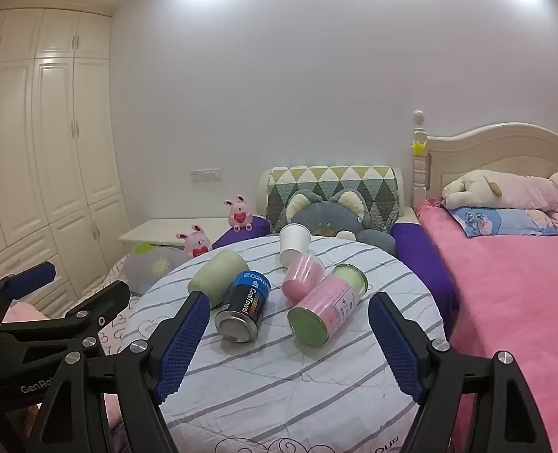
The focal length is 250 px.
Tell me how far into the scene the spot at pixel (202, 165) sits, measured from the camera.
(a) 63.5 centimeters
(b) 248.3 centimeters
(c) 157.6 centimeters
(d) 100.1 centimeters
c

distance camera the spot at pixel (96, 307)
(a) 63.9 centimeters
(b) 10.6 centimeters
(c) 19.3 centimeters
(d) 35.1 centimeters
b

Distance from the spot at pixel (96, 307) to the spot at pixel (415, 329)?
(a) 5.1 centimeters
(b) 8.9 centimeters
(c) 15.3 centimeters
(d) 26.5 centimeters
c

